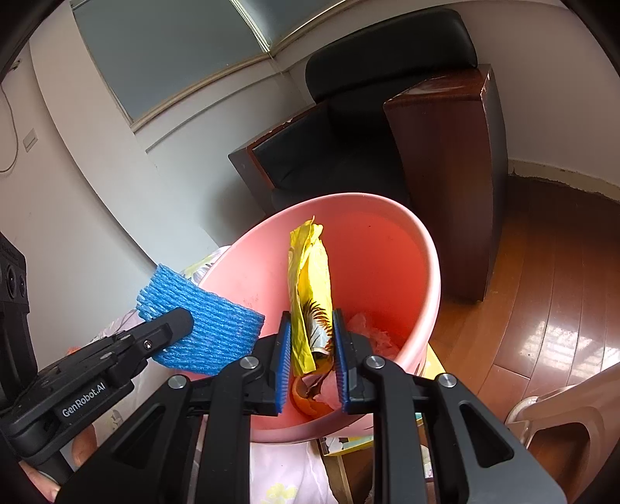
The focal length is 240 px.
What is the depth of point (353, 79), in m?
0.791
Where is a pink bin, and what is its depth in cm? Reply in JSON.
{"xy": [384, 266], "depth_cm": 23.3}
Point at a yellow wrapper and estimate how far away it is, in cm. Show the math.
Pixel: (309, 270)
Endpoints: (289, 297), (330, 295)
Size in the image = √((330 - 289)² + (297 - 295)²) = 41 px
Real size ≈ 2.1 cm
Distance = focal length · real size / size in the image = 240 · 2.1 / 41 = 12.3 cm
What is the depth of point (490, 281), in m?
0.552
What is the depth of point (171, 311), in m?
0.112
